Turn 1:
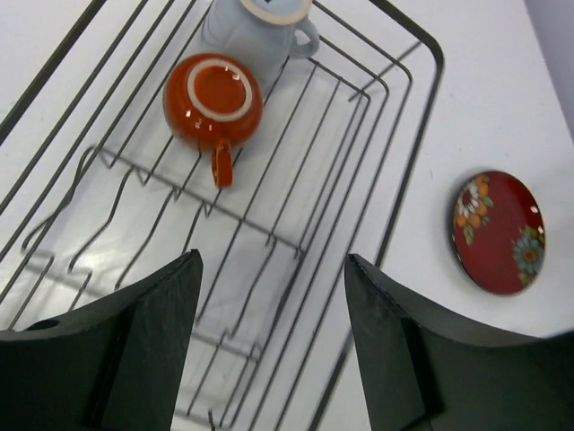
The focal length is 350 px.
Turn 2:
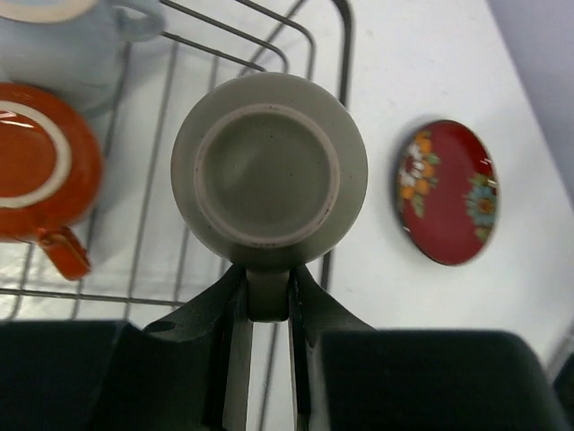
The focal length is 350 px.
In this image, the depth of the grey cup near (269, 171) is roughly 104 mm.
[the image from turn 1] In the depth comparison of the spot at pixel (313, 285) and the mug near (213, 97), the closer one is the mug near (213, 97).
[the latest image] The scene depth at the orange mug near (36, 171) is 165 mm.
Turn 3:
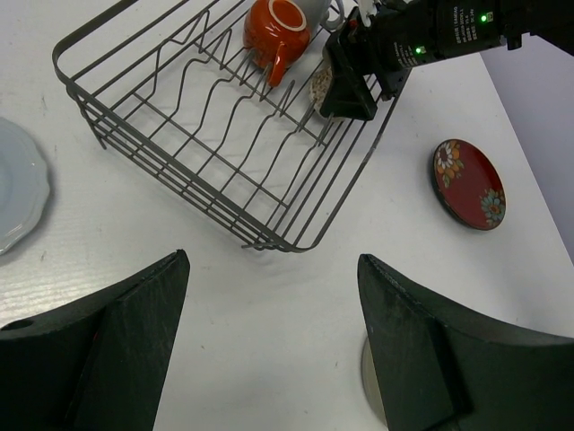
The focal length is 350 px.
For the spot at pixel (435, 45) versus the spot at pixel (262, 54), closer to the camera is the spot at pixel (435, 45).
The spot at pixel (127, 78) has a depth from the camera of 395 mm.
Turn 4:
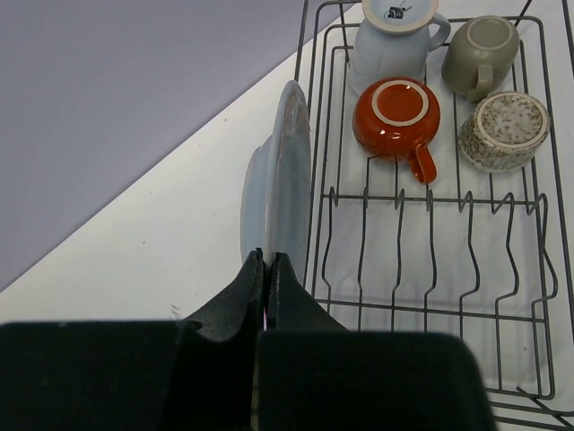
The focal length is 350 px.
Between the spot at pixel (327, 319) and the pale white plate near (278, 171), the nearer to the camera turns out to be the spot at pixel (327, 319).
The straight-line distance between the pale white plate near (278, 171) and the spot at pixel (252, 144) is 293 mm.
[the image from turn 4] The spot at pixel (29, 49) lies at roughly 264 mm from the camera.
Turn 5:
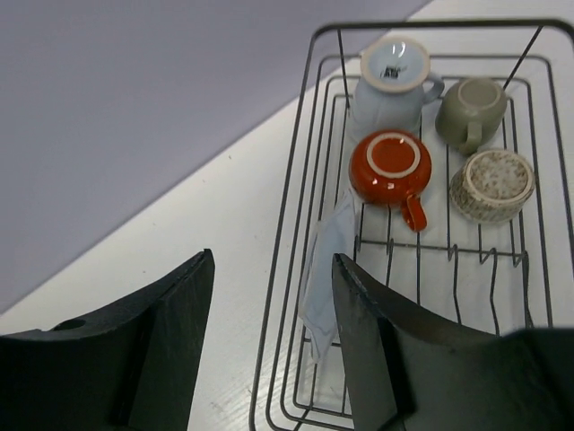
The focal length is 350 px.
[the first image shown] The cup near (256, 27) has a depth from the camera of 270 mm.
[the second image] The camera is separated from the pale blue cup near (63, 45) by 166 mm.
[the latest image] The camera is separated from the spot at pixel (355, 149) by 364 mm.
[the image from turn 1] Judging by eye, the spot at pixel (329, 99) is 398 mm from the camera.
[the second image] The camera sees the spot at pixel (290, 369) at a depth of 49 mm.
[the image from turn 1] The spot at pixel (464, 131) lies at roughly 467 mm from the camera.
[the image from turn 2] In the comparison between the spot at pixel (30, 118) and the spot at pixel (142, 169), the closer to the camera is the spot at pixel (30, 118).
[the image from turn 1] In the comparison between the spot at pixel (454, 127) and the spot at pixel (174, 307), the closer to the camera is the spot at pixel (174, 307).
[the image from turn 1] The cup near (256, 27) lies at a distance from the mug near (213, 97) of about 63 mm.
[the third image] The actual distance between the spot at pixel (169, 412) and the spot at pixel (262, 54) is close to 399 mm.
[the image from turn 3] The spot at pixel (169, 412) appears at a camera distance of 309 mm.
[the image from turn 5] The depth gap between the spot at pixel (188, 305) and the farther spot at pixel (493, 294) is 245 mm.
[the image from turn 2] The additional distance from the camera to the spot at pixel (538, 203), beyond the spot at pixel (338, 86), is 140 mm.
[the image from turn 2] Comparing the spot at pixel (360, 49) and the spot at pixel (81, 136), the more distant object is the spot at pixel (360, 49).
